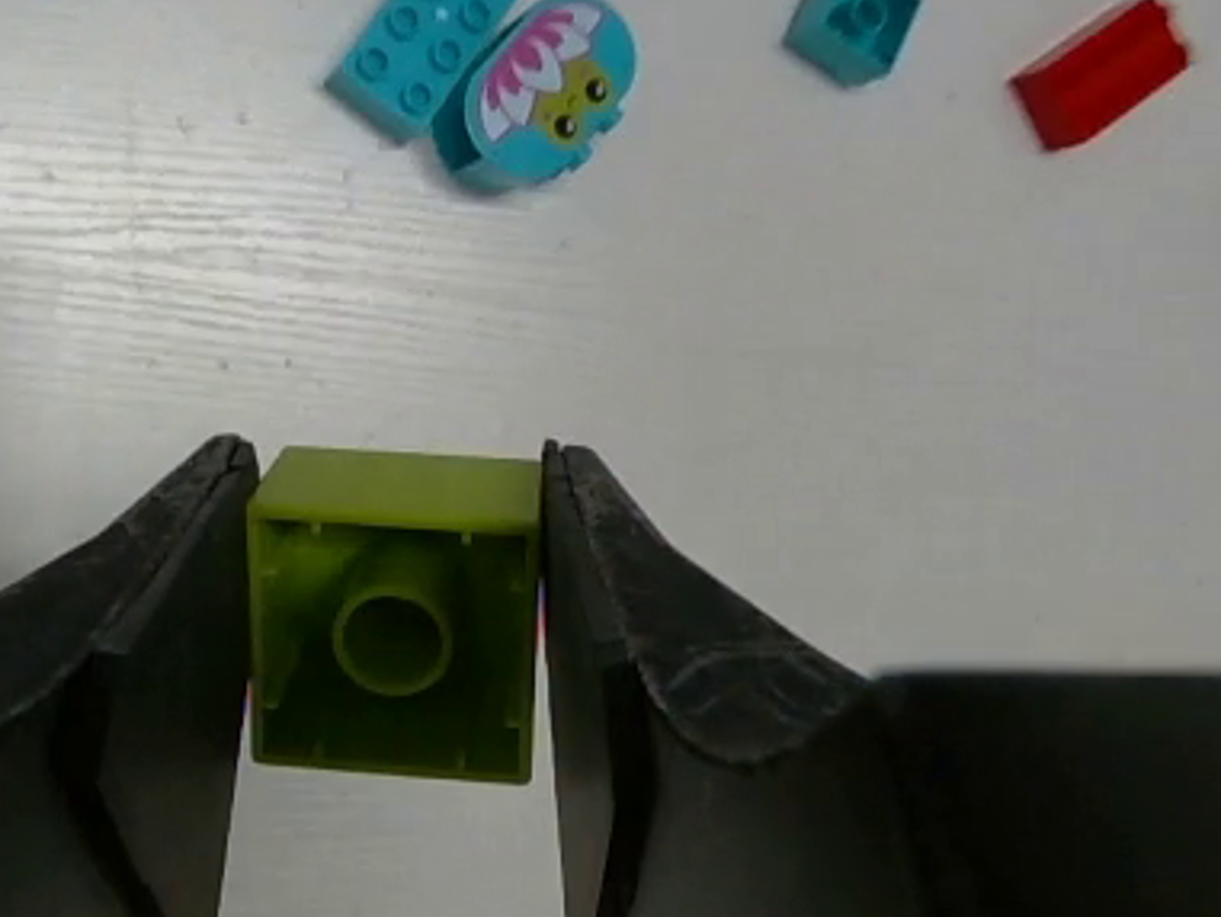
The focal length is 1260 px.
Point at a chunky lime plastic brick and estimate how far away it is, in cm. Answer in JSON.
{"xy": [389, 559], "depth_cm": 13.5}
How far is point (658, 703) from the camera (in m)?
0.07
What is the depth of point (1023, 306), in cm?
46.1
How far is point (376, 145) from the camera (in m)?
0.39
